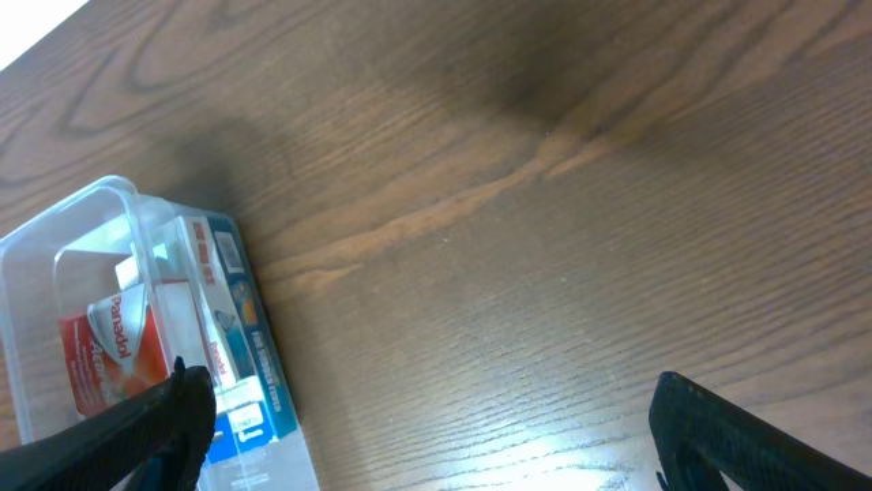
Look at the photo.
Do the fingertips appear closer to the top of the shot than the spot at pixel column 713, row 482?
Yes.
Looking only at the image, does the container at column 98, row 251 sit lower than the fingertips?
No.
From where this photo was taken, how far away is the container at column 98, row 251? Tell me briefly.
Estimated at 328 millimeters.
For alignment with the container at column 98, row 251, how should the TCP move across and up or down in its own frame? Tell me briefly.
Move 252 millimeters to the left and 71 millimeters down.
